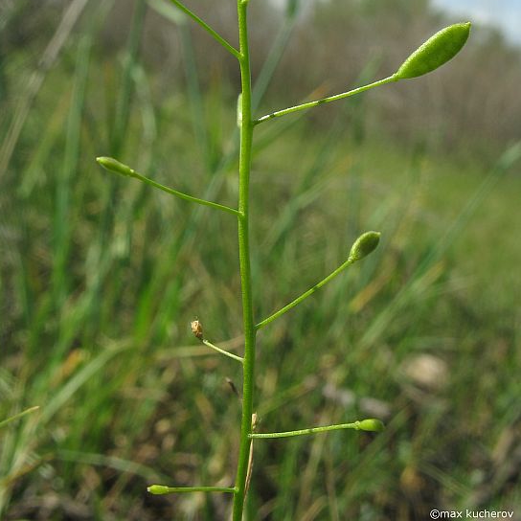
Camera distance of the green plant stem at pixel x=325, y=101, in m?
Maybe 0.097 metres.

